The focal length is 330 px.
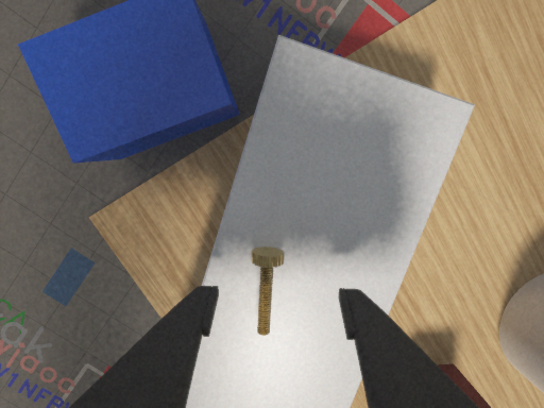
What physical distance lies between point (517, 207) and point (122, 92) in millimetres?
181

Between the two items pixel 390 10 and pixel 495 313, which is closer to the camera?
pixel 390 10

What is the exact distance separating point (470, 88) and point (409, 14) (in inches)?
1.70

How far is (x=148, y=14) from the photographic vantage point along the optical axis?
0.108 meters

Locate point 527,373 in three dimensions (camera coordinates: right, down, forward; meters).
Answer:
(0.121, 0.080, 0.155)

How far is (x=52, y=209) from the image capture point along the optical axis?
157 millimetres

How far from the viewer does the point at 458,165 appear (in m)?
0.156

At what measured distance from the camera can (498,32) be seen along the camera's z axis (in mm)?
146

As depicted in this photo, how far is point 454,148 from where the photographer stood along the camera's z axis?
120 mm

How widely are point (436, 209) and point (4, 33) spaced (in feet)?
0.694

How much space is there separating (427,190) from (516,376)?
132 mm

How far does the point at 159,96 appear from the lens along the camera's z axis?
113 millimetres

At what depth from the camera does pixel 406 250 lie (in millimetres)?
127

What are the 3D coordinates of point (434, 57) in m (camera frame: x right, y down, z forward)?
(0.073, -0.065, 0.147)

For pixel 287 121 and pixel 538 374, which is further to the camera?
pixel 538 374

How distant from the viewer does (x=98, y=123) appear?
0.114 m

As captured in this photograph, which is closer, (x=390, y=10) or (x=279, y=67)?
(x=279, y=67)
